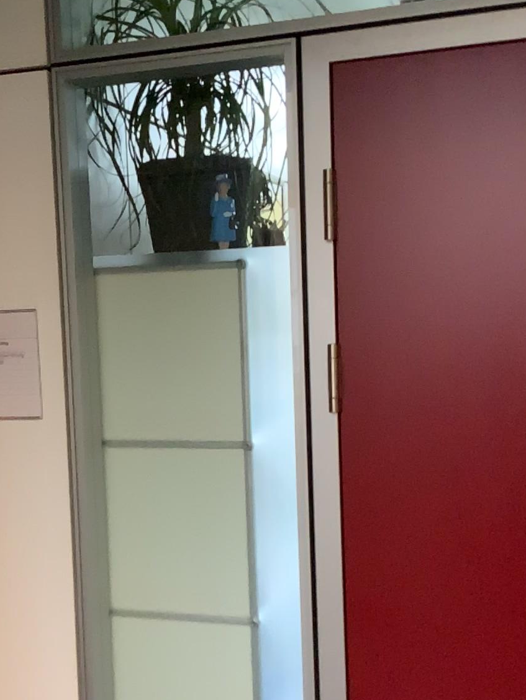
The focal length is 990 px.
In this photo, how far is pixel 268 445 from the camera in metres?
1.83

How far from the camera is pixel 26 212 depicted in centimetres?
188

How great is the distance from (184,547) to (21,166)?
81 cm

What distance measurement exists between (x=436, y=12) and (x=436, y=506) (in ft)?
2.70

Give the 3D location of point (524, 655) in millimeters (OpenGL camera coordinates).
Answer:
(442, -516, -1677)

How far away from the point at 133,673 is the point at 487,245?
3.61 feet

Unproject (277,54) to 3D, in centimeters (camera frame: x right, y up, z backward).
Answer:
(3, 53, -179)

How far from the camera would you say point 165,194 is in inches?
81.7

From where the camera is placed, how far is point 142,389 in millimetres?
1966

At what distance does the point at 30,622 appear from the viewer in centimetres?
193

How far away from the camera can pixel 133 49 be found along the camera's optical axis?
189cm

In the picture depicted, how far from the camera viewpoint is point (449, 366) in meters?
1.69

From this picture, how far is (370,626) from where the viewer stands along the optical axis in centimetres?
175

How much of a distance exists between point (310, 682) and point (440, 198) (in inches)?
35.0

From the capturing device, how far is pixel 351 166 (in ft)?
5.64

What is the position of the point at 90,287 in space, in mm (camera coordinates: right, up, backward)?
(-349, 127, -1998)
